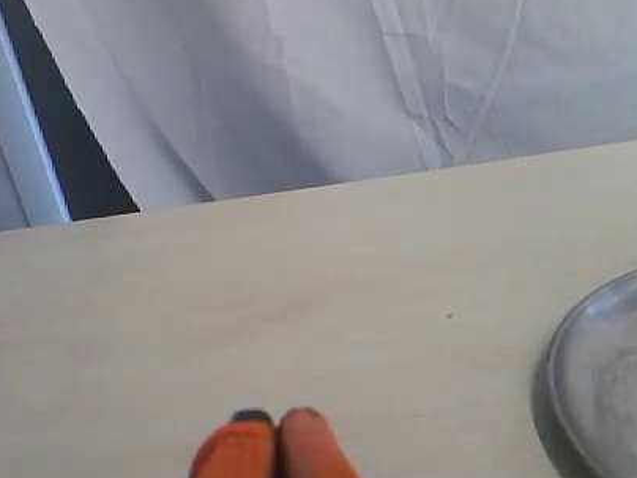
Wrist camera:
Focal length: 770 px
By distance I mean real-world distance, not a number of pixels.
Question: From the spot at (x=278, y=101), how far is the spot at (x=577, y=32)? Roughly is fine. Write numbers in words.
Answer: twelve inches

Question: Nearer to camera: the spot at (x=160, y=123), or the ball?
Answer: no ball visible

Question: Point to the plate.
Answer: (x=590, y=420)

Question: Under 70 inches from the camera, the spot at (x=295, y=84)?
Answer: yes

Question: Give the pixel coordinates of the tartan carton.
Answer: no tartan carton in this image

